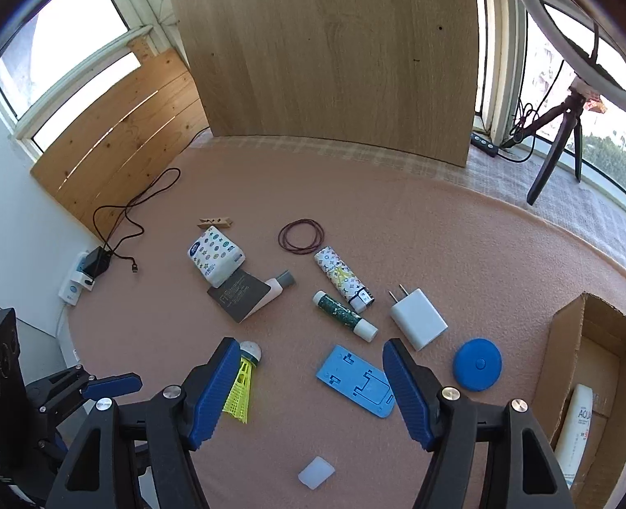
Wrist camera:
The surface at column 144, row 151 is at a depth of 18.6 in.
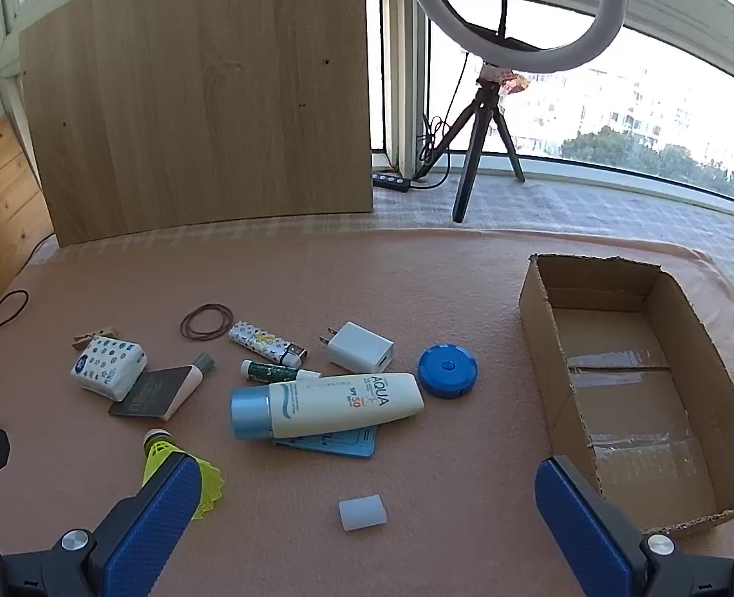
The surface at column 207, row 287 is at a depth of 16.9 in.
